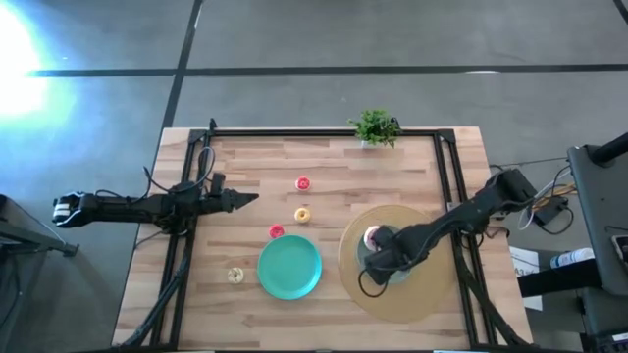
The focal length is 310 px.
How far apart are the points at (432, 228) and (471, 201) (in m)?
0.099
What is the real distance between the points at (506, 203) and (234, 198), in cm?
65.5
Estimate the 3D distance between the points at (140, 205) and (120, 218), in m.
0.089
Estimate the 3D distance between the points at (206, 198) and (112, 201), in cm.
23.0
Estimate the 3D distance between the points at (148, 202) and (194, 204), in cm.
13.1
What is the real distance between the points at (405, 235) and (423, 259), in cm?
6.2
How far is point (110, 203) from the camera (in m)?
0.797
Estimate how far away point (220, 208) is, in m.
0.879
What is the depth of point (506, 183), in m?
0.674
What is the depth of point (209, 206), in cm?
86.6
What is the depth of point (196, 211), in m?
0.861
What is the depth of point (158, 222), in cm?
89.4
